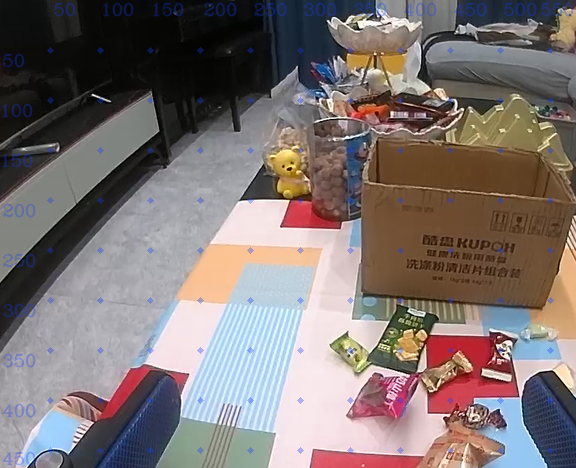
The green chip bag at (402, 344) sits 42 centimeters from the camera.
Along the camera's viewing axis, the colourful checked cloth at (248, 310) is 50 centimeters out.
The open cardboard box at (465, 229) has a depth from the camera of 40 centimeters.
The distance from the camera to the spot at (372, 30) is 70 centimeters.
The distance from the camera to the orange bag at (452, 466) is 27 centimeters.
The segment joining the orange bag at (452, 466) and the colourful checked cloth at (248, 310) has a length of 30 centimeters.
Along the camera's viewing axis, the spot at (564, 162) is 54 centimeters out.
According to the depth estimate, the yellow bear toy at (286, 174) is 71 centimeters from the camera.
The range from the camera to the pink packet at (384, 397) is 33 centimeters.
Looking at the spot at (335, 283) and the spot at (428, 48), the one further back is the spot at (428, 48).
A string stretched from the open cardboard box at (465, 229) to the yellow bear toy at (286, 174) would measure 37 centimeters.
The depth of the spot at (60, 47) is 151 centimeters.
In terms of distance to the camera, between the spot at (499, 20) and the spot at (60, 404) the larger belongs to the spot at (499, 20).
